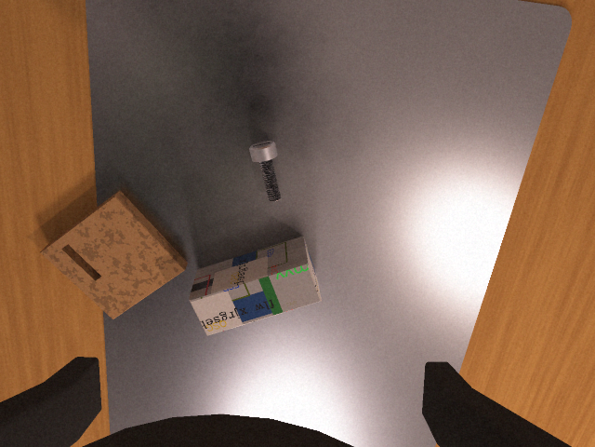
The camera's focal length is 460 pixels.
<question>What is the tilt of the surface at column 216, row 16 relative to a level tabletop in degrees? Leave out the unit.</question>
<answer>0</answer>
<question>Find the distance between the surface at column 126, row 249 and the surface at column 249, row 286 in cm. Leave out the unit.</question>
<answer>8.1</answer>
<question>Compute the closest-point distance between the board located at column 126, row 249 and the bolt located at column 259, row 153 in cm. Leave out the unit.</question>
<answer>6.9</answer>
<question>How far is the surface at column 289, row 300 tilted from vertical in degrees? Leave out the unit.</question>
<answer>90</answer>
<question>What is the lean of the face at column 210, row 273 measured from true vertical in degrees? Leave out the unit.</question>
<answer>0</answer>
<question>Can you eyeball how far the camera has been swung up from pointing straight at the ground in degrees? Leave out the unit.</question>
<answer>24</answer>
